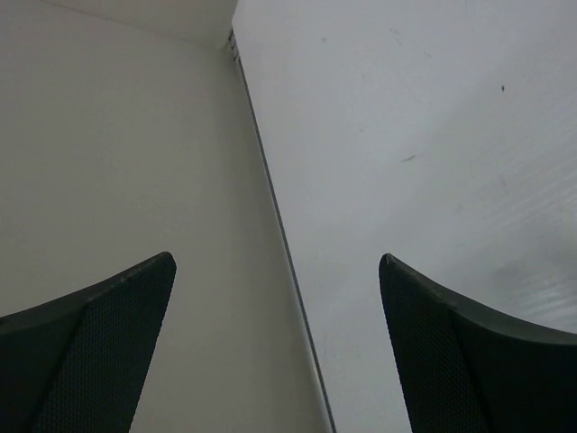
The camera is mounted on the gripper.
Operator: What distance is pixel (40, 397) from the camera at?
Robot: I'd say 3 in.
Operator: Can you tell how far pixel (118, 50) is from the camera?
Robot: Depth: 21 in.
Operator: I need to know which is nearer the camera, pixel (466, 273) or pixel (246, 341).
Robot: Pixel (466, 273), it seems.
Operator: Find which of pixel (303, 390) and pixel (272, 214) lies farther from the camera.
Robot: My answer is pixel (272, 214).
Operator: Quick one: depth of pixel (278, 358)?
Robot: Depth: 15 in.
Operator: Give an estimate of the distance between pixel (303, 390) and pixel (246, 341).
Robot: Looks like 3 in.
